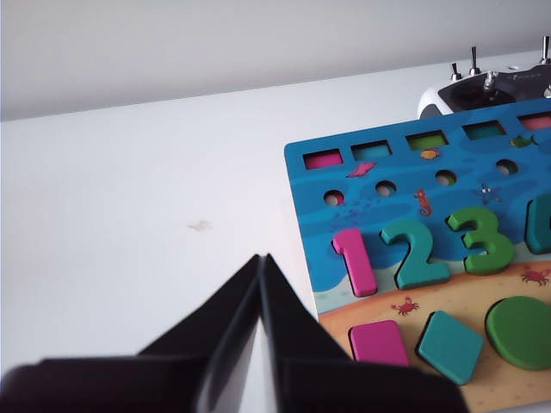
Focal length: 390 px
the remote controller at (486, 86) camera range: 32 centimetres
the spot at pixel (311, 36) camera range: 49 centimetres
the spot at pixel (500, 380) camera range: 18 centimetres
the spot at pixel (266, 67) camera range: 50 centimetres
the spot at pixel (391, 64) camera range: 52 centimetres
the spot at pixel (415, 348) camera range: 19 centimetres
